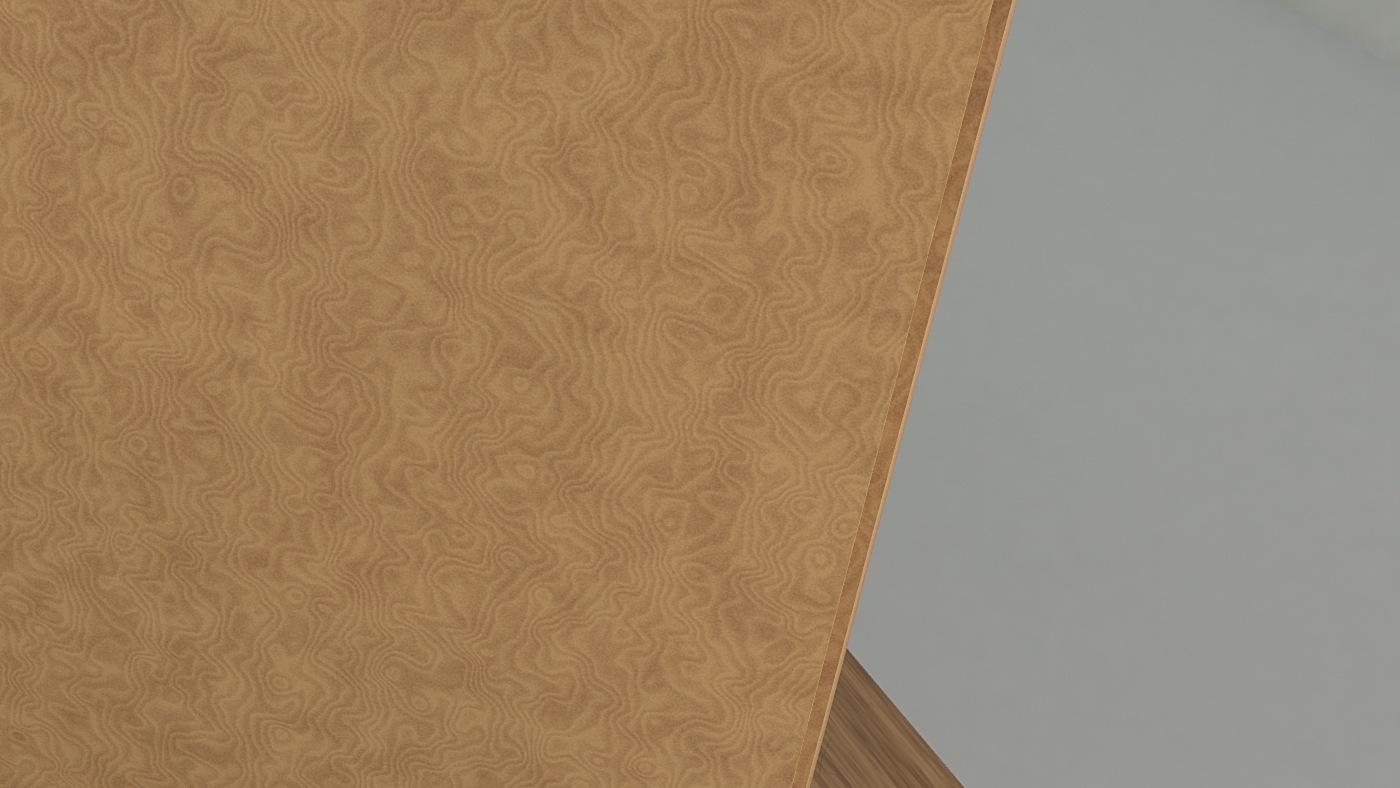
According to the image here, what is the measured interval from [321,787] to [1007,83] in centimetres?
260.2

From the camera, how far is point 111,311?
544 millimetres

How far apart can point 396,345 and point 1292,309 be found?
2.430 meters

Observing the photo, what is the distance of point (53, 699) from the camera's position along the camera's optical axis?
0.636 metres

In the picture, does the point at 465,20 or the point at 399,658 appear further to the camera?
the point at 399,658

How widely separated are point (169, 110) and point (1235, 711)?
1.942 meters

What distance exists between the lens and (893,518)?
2444 mm

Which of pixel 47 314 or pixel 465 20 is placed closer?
pixel 465 20

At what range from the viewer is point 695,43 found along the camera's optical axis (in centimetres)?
46.4

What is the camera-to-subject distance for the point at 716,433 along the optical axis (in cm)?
52.4

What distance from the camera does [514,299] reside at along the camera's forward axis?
0.514 metres

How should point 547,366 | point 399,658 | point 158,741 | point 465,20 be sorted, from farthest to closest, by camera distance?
1. point 158,741
2. point 399,658
3. point 547,366
4. point 465,20

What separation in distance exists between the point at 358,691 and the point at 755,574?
0.121 meters

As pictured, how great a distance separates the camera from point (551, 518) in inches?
21.72

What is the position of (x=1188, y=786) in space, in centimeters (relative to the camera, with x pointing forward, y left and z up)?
(221.7, -45.9, -36.9)

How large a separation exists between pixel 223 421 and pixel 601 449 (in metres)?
0.093

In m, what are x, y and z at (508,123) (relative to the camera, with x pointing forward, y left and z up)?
(0.486, 0.039, 0.056)

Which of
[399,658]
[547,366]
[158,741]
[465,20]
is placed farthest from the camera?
[158,741]

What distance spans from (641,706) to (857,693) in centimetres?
53.1

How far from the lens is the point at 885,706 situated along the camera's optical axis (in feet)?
3.607

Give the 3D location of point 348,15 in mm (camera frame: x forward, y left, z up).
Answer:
(479, 71, 77)

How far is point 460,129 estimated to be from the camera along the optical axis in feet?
1.607

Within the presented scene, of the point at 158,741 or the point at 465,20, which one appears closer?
the point at 465,20
